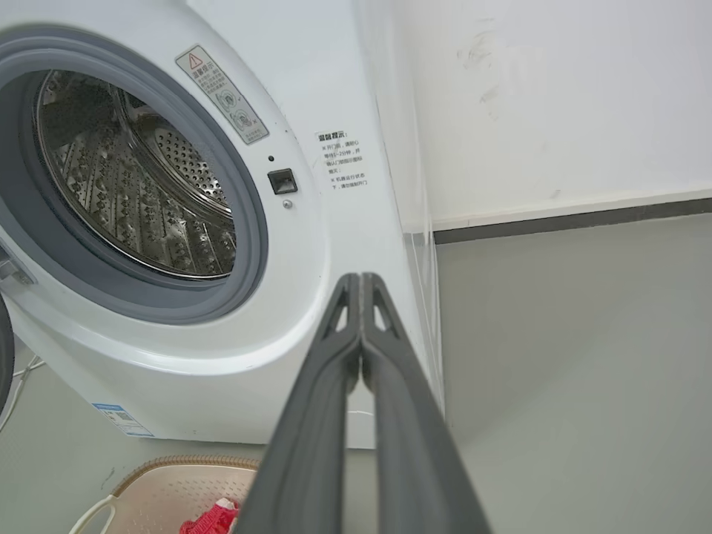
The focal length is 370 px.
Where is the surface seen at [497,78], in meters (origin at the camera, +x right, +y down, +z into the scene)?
(0.291, -0.390, 0.746)

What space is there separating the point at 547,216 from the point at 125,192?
94.2 centimetres

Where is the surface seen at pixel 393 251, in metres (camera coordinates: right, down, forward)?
(0.033, -0.014, 0.332)

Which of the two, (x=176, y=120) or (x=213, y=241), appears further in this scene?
(x=213, y=241)

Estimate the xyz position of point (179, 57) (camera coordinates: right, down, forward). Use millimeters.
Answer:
(-136, -161, 275)

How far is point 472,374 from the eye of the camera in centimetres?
67.5

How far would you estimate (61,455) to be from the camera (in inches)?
29.97

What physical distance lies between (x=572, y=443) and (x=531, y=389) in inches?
4.00

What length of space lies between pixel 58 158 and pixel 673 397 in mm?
973

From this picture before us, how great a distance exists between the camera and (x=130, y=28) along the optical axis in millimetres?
266

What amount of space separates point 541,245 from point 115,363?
91.4 centimetres

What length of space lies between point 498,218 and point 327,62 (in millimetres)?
781

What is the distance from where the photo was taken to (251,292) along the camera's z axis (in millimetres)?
425

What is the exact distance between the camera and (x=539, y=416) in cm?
58.2

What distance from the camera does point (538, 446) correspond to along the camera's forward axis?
0.548 metres

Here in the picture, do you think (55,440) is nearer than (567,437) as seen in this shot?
No

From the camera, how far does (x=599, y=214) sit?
0.877m

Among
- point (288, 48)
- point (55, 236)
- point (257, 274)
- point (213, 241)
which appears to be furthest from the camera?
point (213, 241)

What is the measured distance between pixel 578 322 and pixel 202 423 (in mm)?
708

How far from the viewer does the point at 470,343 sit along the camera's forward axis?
0.727 metres

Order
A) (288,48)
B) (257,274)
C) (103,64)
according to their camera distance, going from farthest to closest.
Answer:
(257,274)
(103,64)
(288,48)

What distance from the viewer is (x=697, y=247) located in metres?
0.762

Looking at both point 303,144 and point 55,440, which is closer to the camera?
point 303,144
